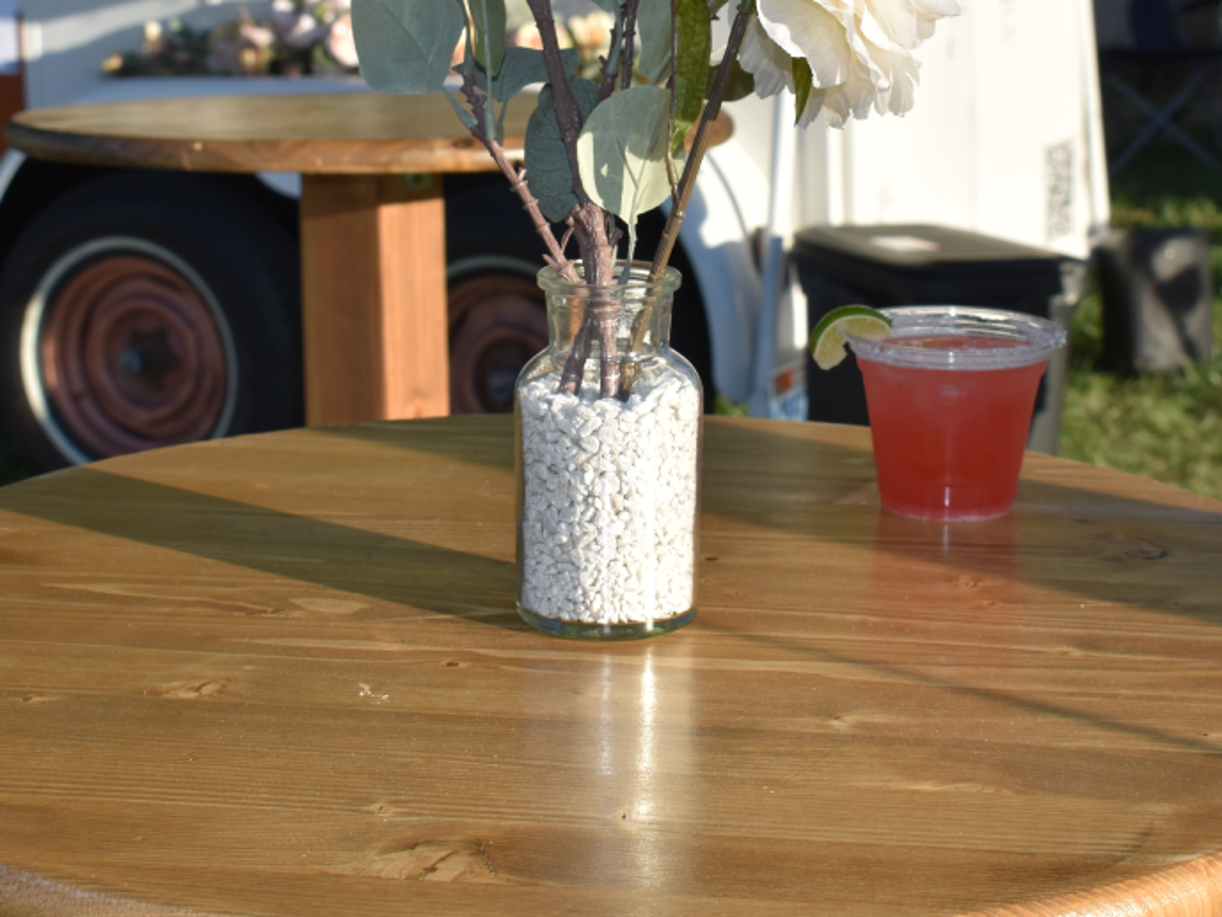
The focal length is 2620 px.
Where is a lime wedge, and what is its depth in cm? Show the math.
Location: (846, 331)
Opposite edges: (810, 349), (887, 315)
Size in pixels = sqrt((887 - 810)^2 + (349 - 315)^2) = 84 px
Real size ≈ 3.7 cm
Depth = focal length * real size / size in pixels = 2620 * 3.7 / 84 = 115.4 cm
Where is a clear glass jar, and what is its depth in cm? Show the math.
Location: (608, 464)
Opposite edges: (604, 638), (618, 272)
Size in pixels = sqrt((618 - 604)^2 + (638 - 272)^2) = 366 px
Real size ≈ 14.2 cm
Depth = focal length * real size / size in pixels = 2620 * 14.2 / 366 = 101.7 cm
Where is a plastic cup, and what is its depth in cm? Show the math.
Location: (954, 407)
Opposite edges: (928, 518), (977, 310)
Size in pixels = sqrt((977 - 928)^2 + (518 - 310)^2) = 214 px
Real size ≈ 9.3 cm
Depth = focal length * real size / size in pixels = 2620 * 9.3 / 214 = 113.9 cm
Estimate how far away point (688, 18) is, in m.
0.995
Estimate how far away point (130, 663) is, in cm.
100.8
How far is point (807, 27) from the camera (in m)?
0.950
